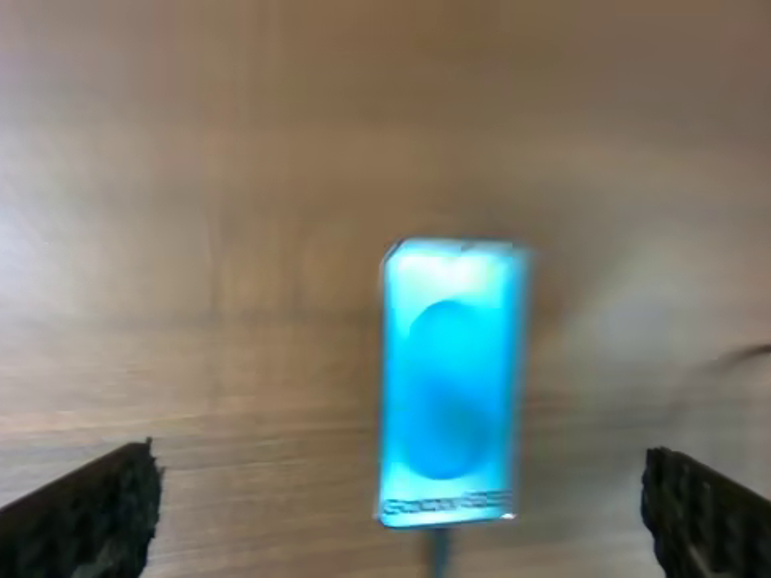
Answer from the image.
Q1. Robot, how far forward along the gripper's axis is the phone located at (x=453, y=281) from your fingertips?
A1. Close to 16.9cm.

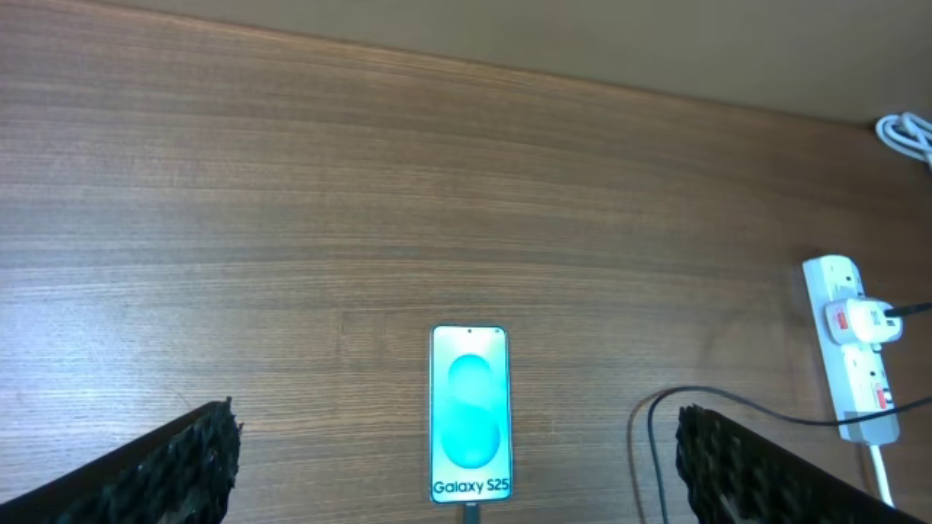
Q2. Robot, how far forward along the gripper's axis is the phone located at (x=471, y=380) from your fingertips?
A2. Close to 25.6cm.

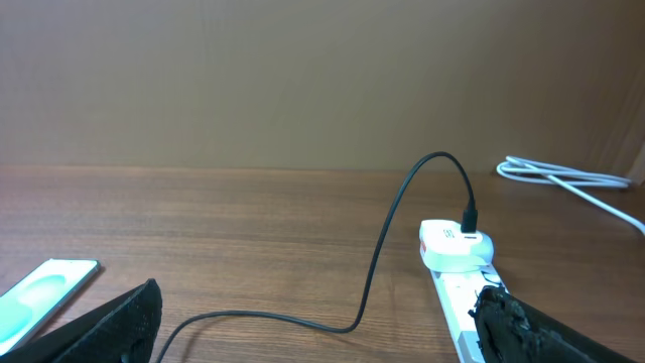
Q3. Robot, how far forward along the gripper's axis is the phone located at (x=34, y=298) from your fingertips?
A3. Close to 17.5cm.

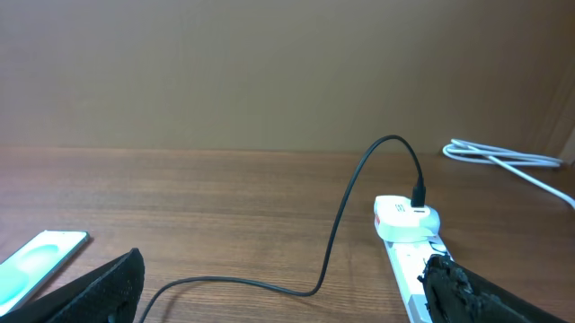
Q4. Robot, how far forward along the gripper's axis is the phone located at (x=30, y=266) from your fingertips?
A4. Close to 17.5cm.

